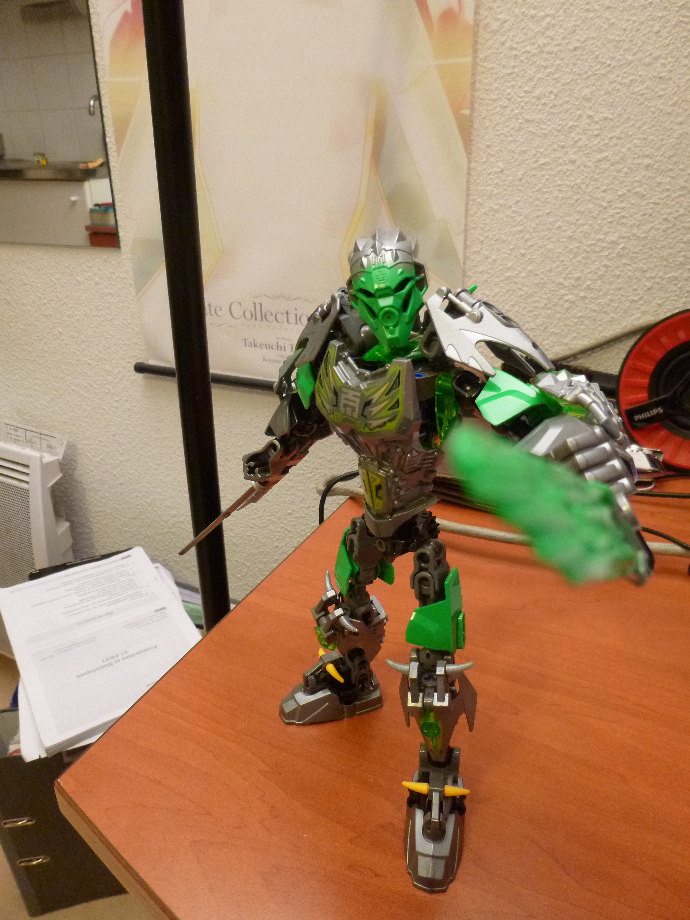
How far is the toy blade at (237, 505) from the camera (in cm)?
34.5
